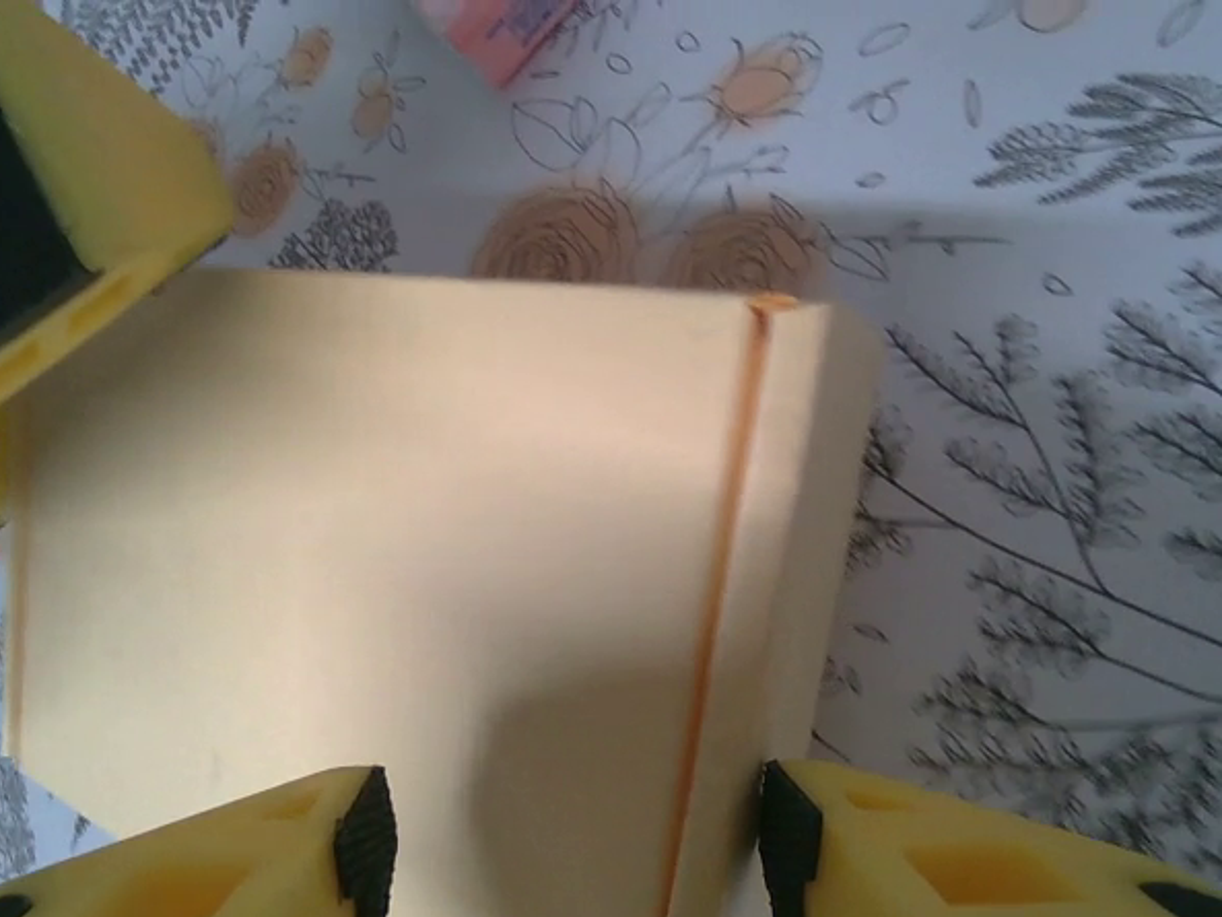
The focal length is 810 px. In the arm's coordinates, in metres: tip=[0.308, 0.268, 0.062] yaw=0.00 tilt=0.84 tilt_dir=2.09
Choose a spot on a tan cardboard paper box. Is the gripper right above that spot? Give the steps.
Tan cardboard paper box: at (501, 540)
Where the gripper would land: (594, 797)
Offset right in the picture: about -0.009 m
Offset up in the picture: about 0.031 m
Picture right, in the arm's axes = (cos(yaw), sin(yaw)) = (cos(0.00), sin(0.00)) = (1.000, 0.000)
Picture up, in the arm's axes = (-sin(yaw), cos(yaw)) = (0.000, 1.000)
Move = offset right * picture right + offset up * picture up = -0.009 * (1.000, 0.000) + 0.031 * (0.000, 1.000) = (-0.009, 0.031) m
New position = tip + move = (0.308, 0.268) + (-0.009, 0.031) = (0.299, 0.299) m
Length of the move = sqrt((-0.009)^2 + 0.031^2) = 0.032 m
Lined up (within 0.02 m)? 0.032 >= 0.02, so no
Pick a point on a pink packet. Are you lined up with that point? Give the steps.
Pink packet: at (495, 31)
Where the gripper would land: (594, 797)
Offset right in the picture: about -0.031 m
Offset up in the picture: about 0.150 m
Picture right, in the arm's axes = (cos(yaw), sin(yaw)) = (cos(0.00), sin(0.00)) = (1.000, 0.000)
Picture up, in the arm's axes = (-sin(yaw), cos(yaw)) = (0.000, 1.000)
Move = offset right * picture right + offset up * picture up = -0.031 * (1.000, 0.000) + 0.150 * (0.000, 1.000) = (-0.031, 0.150) m
New position = tip + move = (0.308, 0.268) + (-0.031, 0.150) = (0.277, 0.418) m
Length of the move = sqrt((-0.031)^2 + 0.150^2) = 0.153 m
Lined up (within 0.02 m)? 0.153 >= 0.02, so no
